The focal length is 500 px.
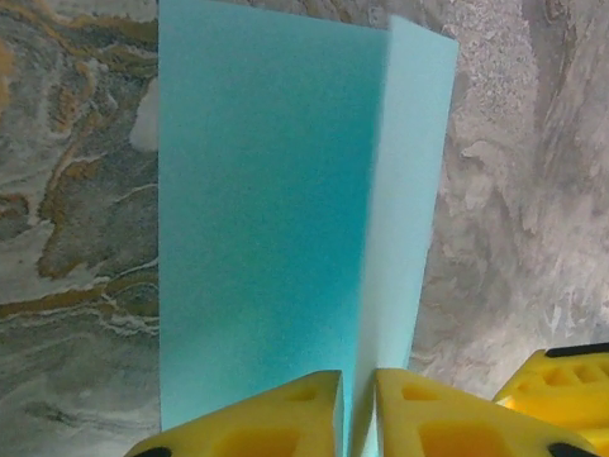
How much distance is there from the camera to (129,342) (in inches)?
3.67

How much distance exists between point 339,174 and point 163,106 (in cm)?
4.1

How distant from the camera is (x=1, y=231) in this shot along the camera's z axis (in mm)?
72

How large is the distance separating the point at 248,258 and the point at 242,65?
0.038 metres

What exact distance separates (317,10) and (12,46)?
0.057 metres

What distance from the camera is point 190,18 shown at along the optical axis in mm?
80

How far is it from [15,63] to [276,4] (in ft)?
0.151

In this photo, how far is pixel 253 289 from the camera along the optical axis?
105mm

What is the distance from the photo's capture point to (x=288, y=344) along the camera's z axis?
0.379 ft

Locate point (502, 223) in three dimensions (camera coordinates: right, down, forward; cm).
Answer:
(8.9, -0.2, 21.7)

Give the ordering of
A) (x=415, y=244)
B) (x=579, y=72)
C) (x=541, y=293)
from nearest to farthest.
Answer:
(x=415, y=244) → (x=579, y=72) → (x=541, y=293)

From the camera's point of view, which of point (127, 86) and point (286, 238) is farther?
point (286, 238)

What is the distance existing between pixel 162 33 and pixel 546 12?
0.549 ft

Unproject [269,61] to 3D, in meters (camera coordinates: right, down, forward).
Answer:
(-0.006, -0.031, 0.091)

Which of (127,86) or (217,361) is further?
(217,361)

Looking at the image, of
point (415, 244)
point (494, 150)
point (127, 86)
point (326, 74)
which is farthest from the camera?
point (494, 150)

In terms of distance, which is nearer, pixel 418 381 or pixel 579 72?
pixel 418 381

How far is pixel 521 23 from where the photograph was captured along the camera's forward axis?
0.171m

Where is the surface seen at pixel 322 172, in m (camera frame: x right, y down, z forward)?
(0.004, -0.012, 0.106)

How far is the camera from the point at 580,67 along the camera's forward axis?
23.6 cm

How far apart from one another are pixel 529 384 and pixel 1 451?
15.6 cm

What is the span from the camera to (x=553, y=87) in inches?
8.51

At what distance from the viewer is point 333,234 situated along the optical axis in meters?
0.113
